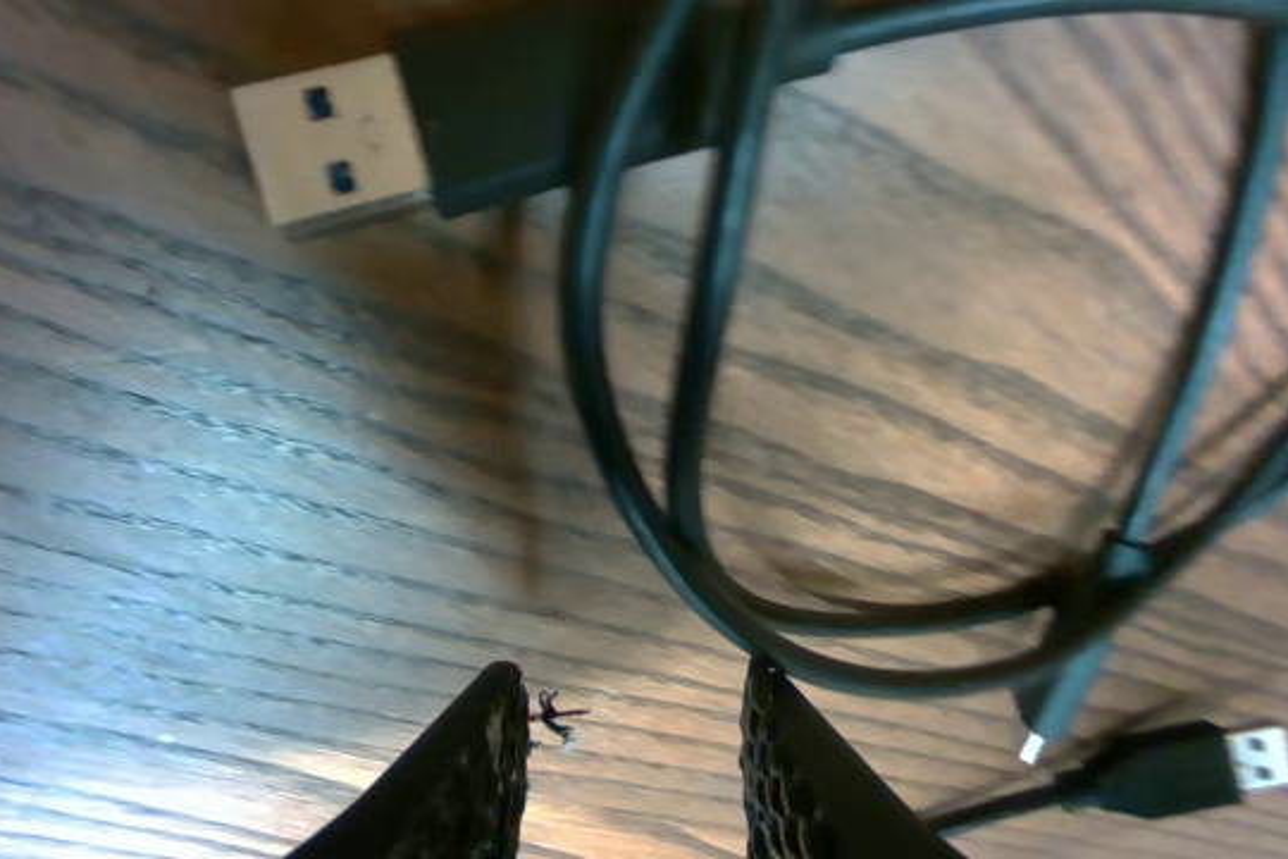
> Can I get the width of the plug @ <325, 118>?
About 0.015 m, judging by the image.
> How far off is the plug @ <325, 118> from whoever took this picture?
That's 0.068 m.
